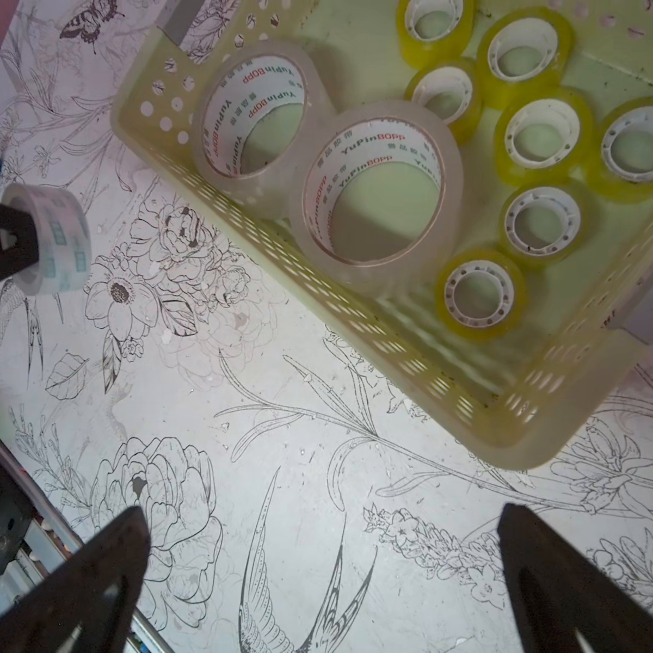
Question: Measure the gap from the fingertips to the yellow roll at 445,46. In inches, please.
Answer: 10.4 inches

